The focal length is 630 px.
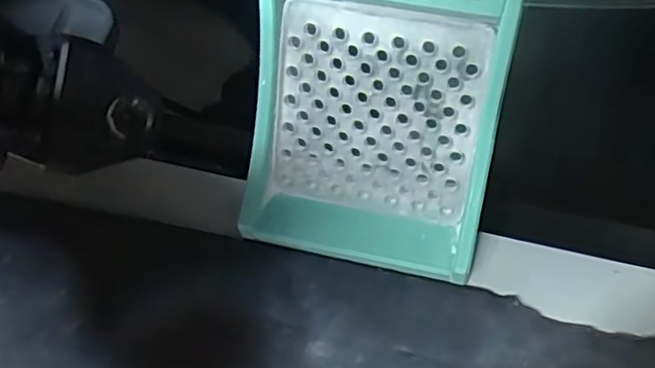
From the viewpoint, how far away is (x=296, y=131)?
203 millimetres

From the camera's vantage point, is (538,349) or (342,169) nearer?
(538,349)

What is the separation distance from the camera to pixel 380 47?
18.8cm

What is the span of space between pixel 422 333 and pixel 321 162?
0.205ft

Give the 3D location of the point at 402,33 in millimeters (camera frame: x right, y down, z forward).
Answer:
(23, -44, 185)

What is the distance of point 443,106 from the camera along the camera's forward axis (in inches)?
7.42

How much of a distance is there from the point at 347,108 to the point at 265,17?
37 mm

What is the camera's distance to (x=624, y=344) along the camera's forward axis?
0.178 metres

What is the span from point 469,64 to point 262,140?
0.224 feet

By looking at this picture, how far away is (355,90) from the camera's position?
195mm

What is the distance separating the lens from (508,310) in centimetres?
18.8

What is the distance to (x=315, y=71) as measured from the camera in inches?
7.70

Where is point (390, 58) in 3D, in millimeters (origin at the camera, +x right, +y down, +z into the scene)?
(19, -37, 188)

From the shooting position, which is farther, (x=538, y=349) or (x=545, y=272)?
(x=545, y=272)

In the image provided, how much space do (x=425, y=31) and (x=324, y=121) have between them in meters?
0.042

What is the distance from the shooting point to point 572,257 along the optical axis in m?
0.204

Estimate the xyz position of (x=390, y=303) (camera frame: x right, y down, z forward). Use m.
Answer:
(0.020, 0.037, 0.194)

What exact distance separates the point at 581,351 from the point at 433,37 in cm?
10.2

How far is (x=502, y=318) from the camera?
18.6 cm

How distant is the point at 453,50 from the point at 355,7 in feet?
0.103
